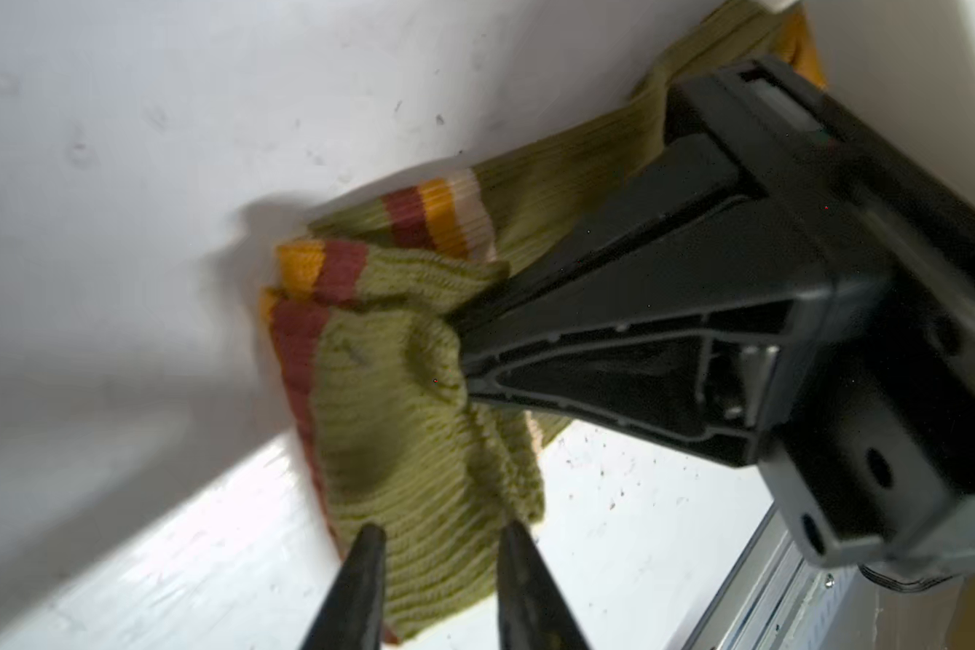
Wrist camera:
In the left-right direction, the socks near column 395, row 429 is displaced from the claw by 0.9 centimeters to the left.
In the gripper frame, the vertical correction needed to align with the socks near column 395, row 429 is 0.7 centimeters up.
Along the tool axis, the socks near column 395, row 429 sits beyond the tool tip by 2.2 centimeters.
